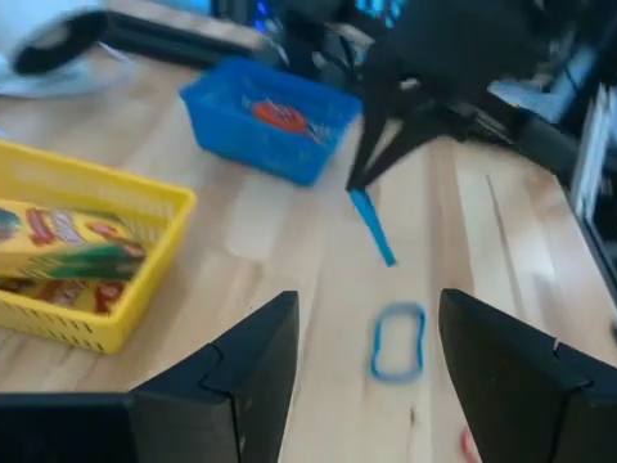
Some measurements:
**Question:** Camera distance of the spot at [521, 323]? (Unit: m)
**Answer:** 0.081

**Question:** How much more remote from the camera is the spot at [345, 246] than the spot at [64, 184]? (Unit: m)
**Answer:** 0.058

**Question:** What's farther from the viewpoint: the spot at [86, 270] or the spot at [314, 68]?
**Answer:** spot at [314, 68]

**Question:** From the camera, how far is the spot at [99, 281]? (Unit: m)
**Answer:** 0.275

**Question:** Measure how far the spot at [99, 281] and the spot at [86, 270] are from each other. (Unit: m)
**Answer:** 0.031

